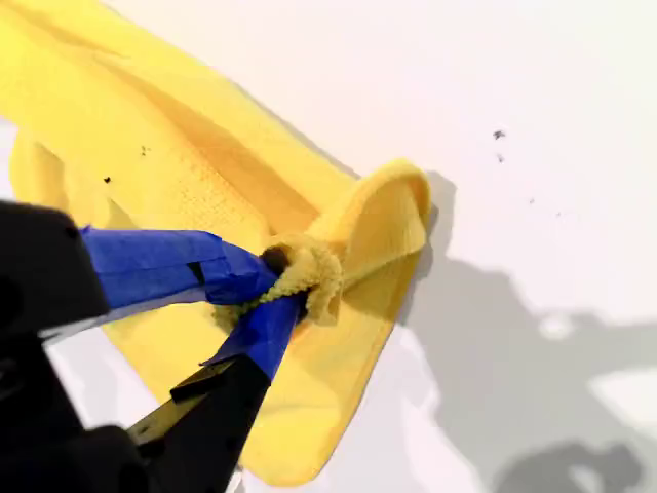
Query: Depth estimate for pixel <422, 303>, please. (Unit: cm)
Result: 20.0 centimetres
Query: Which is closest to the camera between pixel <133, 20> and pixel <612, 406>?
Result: Pixel <612, 406>
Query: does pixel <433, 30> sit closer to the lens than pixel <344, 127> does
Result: Yes
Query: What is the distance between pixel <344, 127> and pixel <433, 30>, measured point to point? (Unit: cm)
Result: 5.3 centimetres
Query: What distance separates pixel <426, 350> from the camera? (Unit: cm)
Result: 20.3 centimetres
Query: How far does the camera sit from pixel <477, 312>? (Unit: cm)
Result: 19.0 centimetres
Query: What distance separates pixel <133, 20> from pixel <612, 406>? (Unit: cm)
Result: 28.7 centimetres
